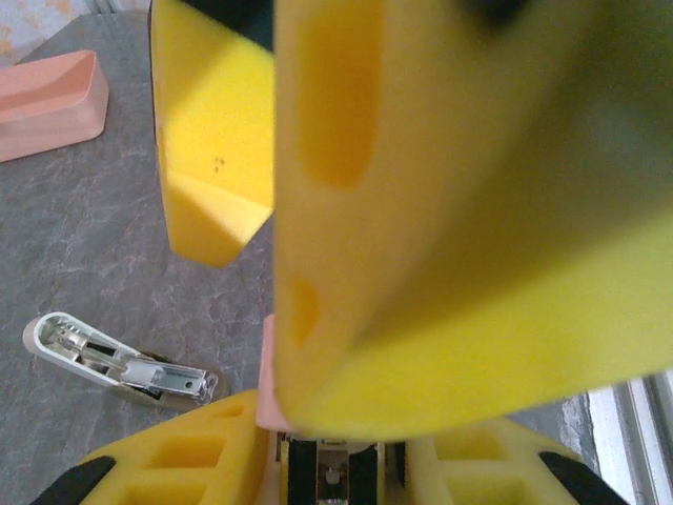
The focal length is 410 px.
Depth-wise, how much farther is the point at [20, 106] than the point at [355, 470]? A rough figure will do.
My estimate is 44 cm.
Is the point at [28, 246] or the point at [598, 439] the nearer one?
the point at [598, 439]
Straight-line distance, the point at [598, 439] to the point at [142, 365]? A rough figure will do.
I get 26 cm.
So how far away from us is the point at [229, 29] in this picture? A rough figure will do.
Approximately 9 cm.
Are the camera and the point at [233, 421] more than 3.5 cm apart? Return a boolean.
True
